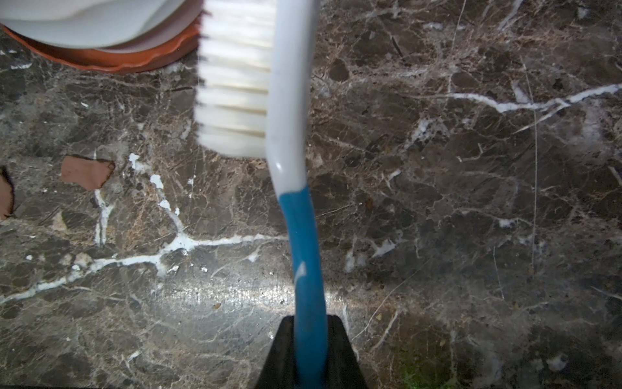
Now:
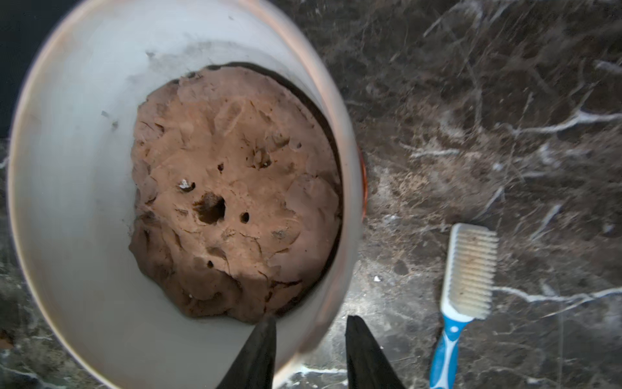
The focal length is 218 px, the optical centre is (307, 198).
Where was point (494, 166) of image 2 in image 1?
out of view
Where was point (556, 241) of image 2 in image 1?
[528, 31]
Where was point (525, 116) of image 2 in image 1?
out of view
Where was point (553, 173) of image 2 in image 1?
out of view
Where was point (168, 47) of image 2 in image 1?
out of view
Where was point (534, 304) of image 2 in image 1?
[504, 116]
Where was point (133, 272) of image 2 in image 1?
out of view
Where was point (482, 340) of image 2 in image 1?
[443, 172]
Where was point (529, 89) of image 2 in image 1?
out of view
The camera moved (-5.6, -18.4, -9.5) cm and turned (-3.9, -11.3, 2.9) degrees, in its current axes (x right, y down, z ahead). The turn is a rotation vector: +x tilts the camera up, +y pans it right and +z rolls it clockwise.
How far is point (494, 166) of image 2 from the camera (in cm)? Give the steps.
In image 1: out of view, so can't triangulate
Estimated depth ≈ 22.8 cm
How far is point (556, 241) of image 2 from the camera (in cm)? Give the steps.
In image 1: (528, 31)
Lens distortion: small, but non-square pixels can throw off triangulation
Estimated depth ≈ 22.1 cm
